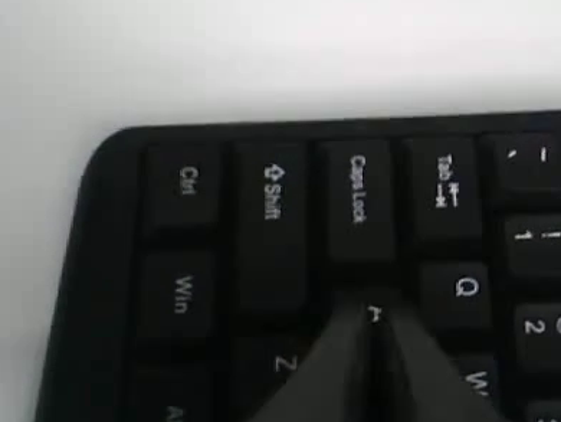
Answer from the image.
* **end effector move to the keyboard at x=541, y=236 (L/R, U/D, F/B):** Right by 4 centimeters / up by 1 centimeter / forward by 4 centimeters.
